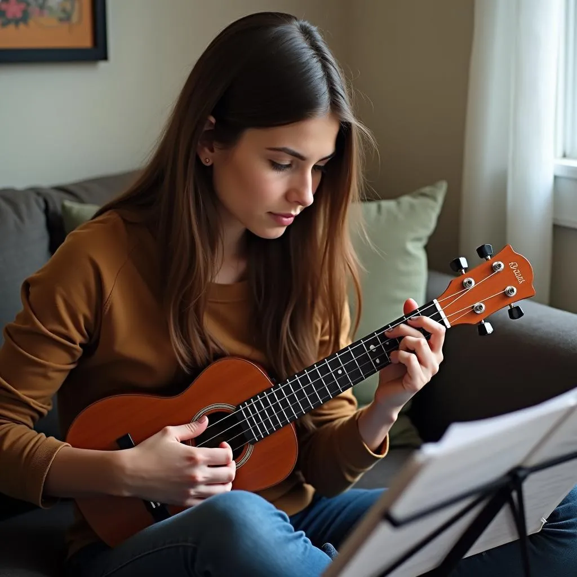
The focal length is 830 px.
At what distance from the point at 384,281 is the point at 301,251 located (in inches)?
15.1

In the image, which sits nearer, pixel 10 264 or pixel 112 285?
pixel 112 285

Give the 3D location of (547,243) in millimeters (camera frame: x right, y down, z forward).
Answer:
(560, -98, 1799)

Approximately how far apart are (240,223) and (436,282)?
69 cm

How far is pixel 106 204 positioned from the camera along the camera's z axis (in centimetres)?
136

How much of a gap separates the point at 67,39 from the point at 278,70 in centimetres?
91

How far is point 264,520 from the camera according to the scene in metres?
1.06

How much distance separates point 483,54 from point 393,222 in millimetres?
420

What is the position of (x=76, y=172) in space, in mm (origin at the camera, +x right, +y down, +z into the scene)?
(-521, -286, 2047)

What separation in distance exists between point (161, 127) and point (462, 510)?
4.97ft

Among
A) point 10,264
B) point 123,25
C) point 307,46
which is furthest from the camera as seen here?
point 123,25

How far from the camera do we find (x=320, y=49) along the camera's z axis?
127cm

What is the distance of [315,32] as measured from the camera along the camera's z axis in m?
1.29

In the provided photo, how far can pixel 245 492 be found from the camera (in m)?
1.09

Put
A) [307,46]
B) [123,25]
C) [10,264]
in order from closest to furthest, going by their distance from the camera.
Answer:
[307,46] < [10,264] < [123,25]

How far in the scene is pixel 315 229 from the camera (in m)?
1.41

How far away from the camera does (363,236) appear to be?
1.79 metres

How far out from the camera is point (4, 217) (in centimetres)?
159

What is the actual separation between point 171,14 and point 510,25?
0.83 metres

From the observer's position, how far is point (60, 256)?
1256mm

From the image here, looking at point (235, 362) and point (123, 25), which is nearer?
point (235, 362)

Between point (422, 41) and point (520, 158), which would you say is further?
point (422, 41)

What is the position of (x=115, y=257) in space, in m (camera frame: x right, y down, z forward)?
(-0.26, -0.05, 1.27)
